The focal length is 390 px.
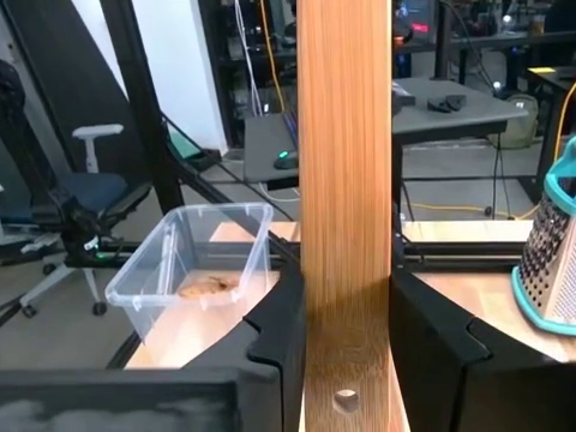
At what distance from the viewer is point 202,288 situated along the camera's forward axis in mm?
495

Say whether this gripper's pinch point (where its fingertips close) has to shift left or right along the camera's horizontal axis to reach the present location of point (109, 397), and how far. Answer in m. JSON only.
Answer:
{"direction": "left", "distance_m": 0.034}

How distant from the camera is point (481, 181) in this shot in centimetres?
300.4

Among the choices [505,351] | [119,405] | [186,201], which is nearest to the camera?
[119,405]

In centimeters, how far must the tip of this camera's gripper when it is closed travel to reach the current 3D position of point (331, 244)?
1.6

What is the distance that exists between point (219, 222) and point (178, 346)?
0.245m

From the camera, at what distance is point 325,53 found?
90 mm

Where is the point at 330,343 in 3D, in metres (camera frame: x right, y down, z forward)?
(0.011, 0.034, 0.102)

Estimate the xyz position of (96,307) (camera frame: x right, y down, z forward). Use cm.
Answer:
(-99.4, 47.9, 208.1)

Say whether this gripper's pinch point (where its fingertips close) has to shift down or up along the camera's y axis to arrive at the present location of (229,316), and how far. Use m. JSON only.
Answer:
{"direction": "down", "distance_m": 0.114}

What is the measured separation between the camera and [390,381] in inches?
4.13

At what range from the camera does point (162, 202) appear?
0.732m

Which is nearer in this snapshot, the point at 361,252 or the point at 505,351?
the point at 505,351

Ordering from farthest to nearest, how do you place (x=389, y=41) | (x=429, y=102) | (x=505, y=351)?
(x=429, y=102), (x=389, y=41), (x=505, y=351)

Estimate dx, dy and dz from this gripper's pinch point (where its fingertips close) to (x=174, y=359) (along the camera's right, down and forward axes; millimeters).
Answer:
(-183, 192, 471)

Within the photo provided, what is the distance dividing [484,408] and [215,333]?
0.511 meters

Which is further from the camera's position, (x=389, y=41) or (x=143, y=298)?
(x=143, y=298)

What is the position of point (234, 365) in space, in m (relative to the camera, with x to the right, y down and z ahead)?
(-0.008, 0.022, 0.058)

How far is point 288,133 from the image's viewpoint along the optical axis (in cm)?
133.2

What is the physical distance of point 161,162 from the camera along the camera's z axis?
2.261ft

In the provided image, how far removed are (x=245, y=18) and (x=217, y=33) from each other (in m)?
0.447

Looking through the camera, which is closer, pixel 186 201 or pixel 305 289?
pixel 305 289

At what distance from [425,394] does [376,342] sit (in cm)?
2.9

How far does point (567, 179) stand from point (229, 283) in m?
0.483

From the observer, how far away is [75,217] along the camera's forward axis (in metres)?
0.822

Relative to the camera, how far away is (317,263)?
0.100 metres

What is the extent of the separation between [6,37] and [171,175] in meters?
2.442
